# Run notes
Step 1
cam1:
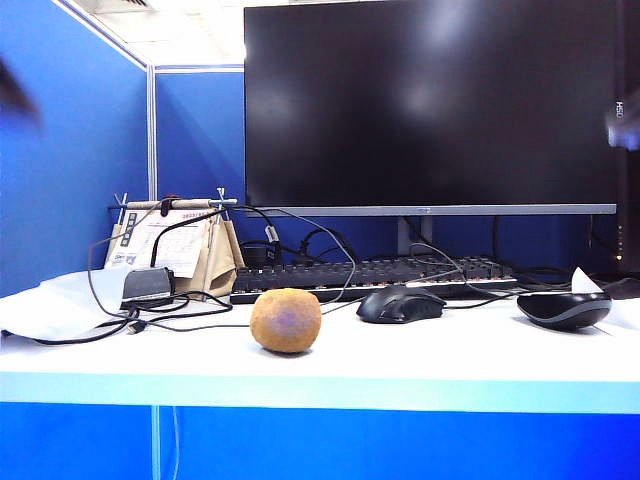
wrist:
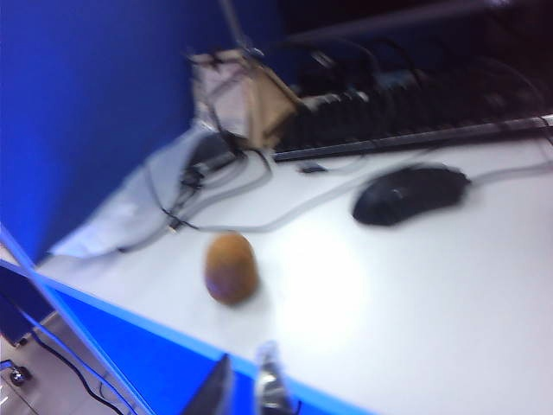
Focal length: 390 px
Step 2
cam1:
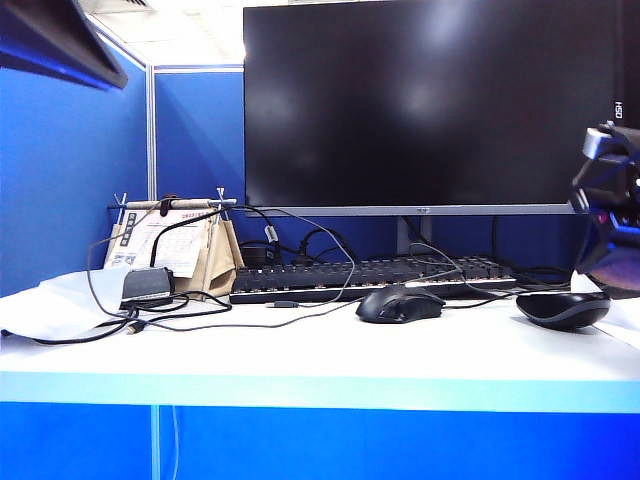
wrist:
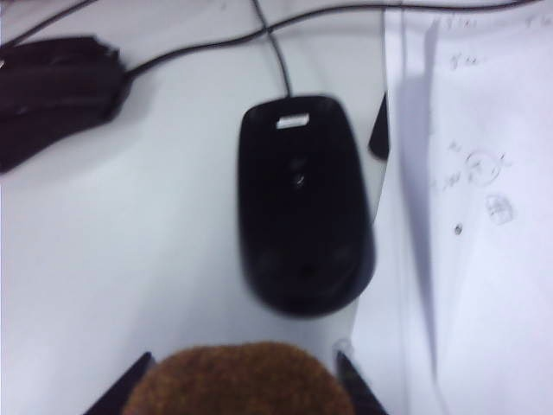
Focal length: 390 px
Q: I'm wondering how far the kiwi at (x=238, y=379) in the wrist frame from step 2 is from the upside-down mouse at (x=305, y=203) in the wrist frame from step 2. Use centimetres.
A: Best guess: 9.1cm.
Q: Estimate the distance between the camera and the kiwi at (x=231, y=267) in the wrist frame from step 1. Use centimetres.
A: Depth: 34.8cm.
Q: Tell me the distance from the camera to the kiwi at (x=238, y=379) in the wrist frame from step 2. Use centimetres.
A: Looks like 7.2cm.
